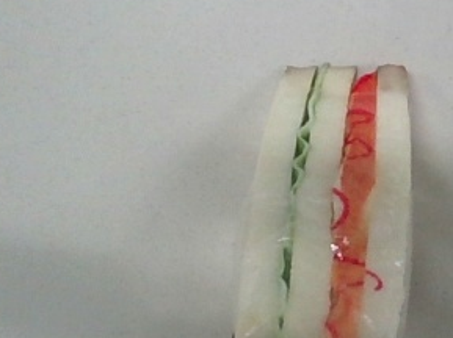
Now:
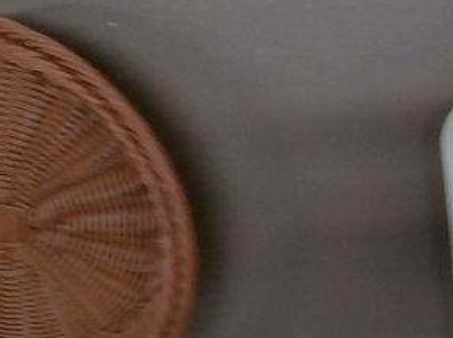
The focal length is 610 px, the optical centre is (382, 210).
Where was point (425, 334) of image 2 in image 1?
out of view
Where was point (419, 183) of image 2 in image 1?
out of view
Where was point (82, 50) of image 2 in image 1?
out of view
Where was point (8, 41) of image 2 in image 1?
out of view
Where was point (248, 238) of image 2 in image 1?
out of view
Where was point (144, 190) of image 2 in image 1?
out of view
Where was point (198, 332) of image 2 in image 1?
out of view
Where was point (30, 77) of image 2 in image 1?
out of view
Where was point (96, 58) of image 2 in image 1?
out of view
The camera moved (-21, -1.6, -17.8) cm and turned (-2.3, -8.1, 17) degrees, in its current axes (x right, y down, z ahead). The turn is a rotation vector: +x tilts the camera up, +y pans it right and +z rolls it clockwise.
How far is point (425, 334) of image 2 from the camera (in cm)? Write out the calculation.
Match in image 1: out of view, so can't triangulate
Depth ≈ 45.7 cm
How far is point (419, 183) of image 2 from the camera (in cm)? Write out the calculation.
Match in image 1: out of view, so can't triangulate
Depth ≈ 42.2 cm
